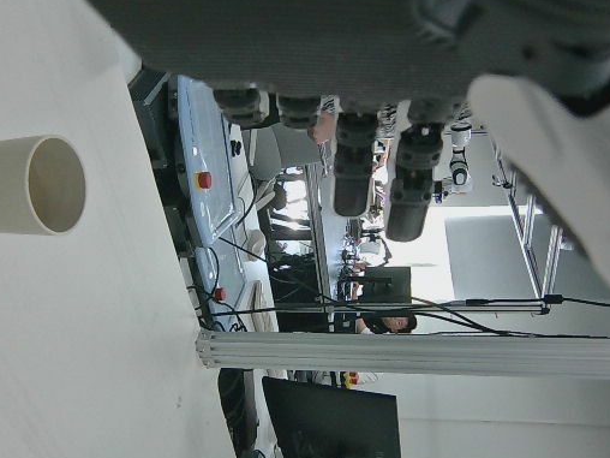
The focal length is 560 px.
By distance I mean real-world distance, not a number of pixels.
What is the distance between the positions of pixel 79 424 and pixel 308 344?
15.75 inches

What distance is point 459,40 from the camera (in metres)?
0.08

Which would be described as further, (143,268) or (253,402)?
(253,402)

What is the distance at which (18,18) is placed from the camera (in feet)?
1.77

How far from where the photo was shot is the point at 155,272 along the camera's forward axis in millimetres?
820

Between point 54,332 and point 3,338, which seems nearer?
point 3,338

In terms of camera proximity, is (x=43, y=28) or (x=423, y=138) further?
(x=43, y=28)

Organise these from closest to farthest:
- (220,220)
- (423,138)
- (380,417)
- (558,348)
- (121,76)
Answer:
1. (423,138)
2. (121,76)
3. (558,348)
4. (220,220)
5. (380,417)

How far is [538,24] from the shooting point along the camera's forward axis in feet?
0.22

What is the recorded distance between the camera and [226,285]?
1260 millimetres

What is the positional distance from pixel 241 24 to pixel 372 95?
0.080 feet

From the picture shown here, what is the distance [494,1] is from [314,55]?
0.03 m

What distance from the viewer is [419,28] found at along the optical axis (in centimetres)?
7.8

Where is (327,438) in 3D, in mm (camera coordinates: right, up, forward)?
(55, -523, 1385)

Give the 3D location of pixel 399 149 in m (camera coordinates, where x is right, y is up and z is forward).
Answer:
(0.032, 0.027, 0.192)

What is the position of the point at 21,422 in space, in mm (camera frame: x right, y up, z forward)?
(-275, -188, 533)

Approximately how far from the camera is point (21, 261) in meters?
0.54

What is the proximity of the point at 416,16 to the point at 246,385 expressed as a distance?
125.9cm

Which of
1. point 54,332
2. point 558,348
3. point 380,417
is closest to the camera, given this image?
point 54,332

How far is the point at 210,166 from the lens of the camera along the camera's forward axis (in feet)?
3.31

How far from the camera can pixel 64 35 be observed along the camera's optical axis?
61.2 cm

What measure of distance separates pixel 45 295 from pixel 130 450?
0.28 meters

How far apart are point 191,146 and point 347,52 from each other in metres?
0.86
